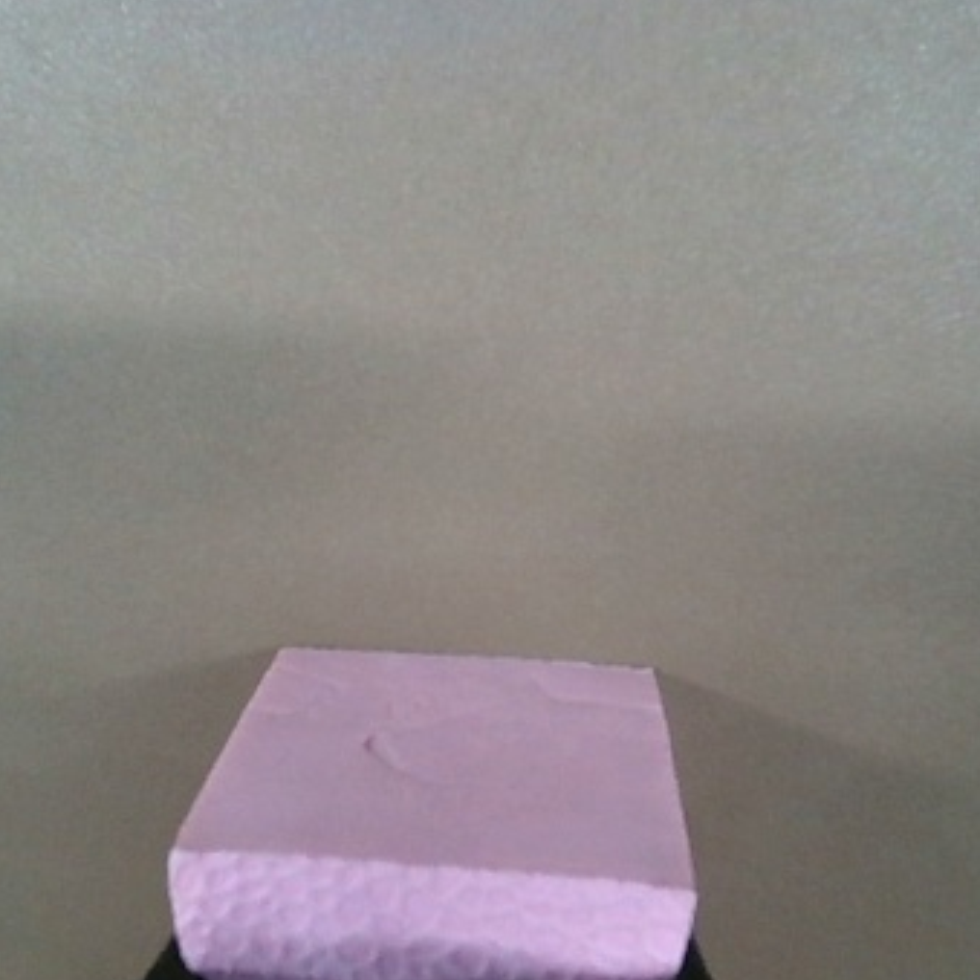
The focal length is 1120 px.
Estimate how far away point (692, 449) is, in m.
0.168
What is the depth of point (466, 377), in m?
0.168
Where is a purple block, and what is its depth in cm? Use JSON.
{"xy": [435, 888], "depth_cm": 12.4}
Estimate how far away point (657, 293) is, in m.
0.163
